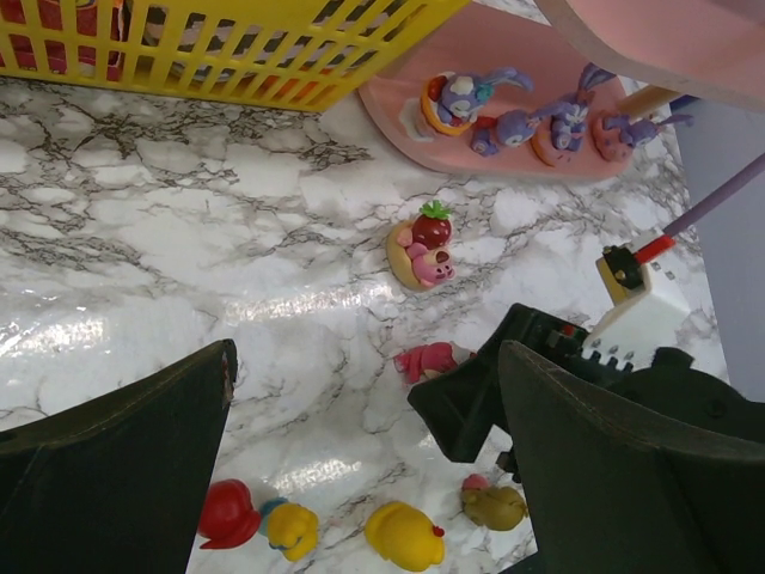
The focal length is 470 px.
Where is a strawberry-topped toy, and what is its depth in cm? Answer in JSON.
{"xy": [418, 254], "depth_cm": 38.1}
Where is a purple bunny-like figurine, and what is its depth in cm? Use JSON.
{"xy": [569, 124], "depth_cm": 46.3}
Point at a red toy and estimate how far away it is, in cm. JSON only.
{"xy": [230, 520], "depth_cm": 26.2}
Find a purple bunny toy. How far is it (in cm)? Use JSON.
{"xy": [466, 92], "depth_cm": 33.6}
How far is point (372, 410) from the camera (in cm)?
37.2
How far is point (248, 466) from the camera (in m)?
0.317
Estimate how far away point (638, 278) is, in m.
0.263
